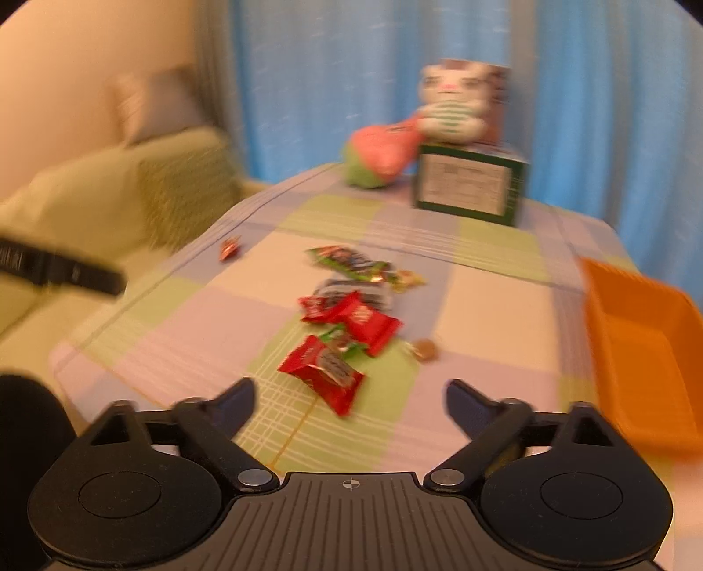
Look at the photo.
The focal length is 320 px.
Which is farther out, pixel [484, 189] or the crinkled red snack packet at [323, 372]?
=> Pixel [484, 189].
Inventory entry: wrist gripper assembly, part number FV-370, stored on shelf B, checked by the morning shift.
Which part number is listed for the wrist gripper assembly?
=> FV-370
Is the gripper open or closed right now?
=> The gripper is open.
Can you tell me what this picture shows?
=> A black two-fingered gripper faces a surface covered in a pastel checked cloth, with small wrapped packets in the middle, an orange bin on the right, and plush toys and a box at the back.
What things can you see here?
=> Red and green packets, an orange bin, plush toys, a green and white box, a checked cloth, cushions, blue curtains and a black gripper.
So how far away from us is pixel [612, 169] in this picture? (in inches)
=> 21.7 in.
